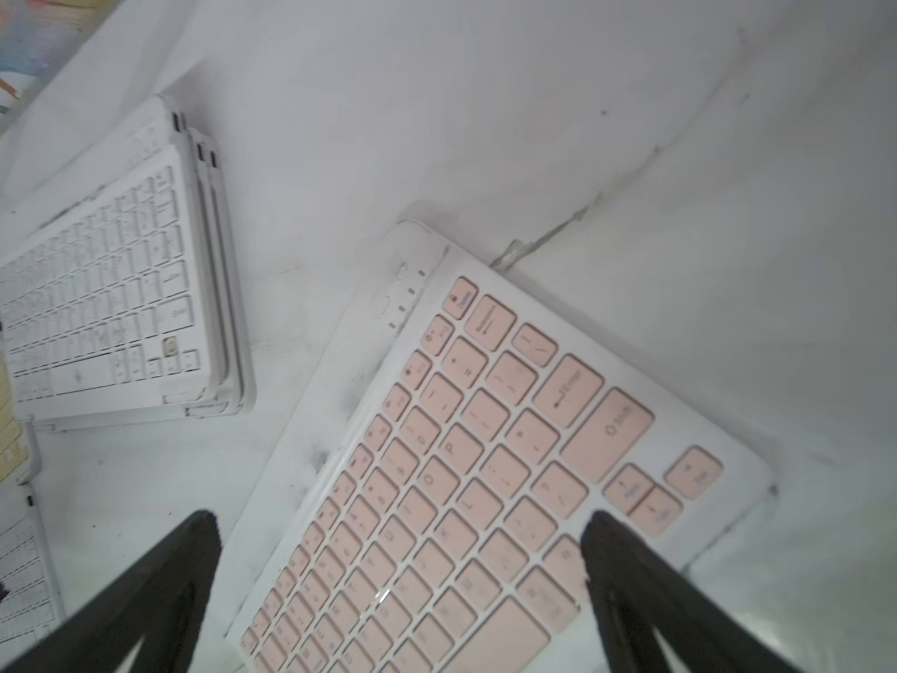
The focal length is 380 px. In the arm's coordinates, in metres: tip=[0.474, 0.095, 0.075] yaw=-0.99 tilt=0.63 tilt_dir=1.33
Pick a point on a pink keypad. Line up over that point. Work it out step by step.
Pink keypad: pixel (454, 466)
Spot straight below the gripper: (471, 455)
Offset right in the image ≈ -0.007 m
Offset up in the image ≈ -0.006 m
Image right, in the arm's axes = (cos(yaw), sin(yaw)) = (cos(-0.99), sin(-0.99)) = (0.549, -0.836)
Image up, in the arm's axes = (-sin(yaw), cos(yaw)) = (0.836, 0.549)
Move = offset right × image right + offset up × image up = -0.007 × (0.549, -0.836) + (-0.006) × (0.836, 0.549) = (-0.009, 0.003) m
Target = tip + move = (0.474, 0.095) + (-0.009, 0.003) = (0.465, 0.098) m
Length of the move = √((-0.009)² + 0.003²) = 0.009 m
Already lined up (within 0.02 m)? 0.009 < 0.02, so yes
